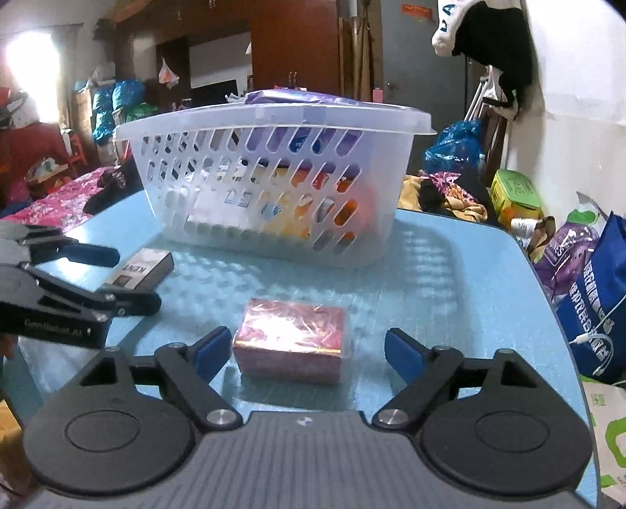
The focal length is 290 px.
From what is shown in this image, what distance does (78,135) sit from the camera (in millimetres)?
2382

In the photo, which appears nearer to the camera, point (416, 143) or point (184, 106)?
point (416, 143)

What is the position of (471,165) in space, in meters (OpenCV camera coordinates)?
(0.813, -0.491, 1.253)

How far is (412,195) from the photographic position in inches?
40.80

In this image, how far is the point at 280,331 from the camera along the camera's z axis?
146 millimetres

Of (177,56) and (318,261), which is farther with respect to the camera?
(177,56)

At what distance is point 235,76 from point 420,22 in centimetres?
190.8

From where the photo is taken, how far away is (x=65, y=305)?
11.4 cm

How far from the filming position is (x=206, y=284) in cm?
22.4

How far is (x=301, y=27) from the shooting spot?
1.785 meters

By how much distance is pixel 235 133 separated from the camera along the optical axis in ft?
0.624

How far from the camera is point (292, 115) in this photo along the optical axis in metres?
0.165

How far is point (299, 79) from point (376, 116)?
93.01 inches

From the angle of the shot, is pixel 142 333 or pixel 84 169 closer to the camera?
pixel 142 333

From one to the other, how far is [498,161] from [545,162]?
1.643ft

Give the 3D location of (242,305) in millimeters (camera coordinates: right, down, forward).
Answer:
(-48, 31, 202)

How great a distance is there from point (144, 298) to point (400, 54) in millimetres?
2646

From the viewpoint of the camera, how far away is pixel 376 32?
1.949m

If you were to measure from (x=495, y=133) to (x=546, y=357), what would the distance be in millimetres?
1519

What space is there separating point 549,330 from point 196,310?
273 millimetres

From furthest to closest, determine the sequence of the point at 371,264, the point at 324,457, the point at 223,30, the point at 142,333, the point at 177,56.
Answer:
the point at 177,56 > the point at 223,30 > the point at 371,264 > the point at 142,333 > the point at 324,457

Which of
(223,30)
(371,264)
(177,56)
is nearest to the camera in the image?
(371,264)

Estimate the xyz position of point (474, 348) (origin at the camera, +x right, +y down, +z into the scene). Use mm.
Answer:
(107, 56, 162)
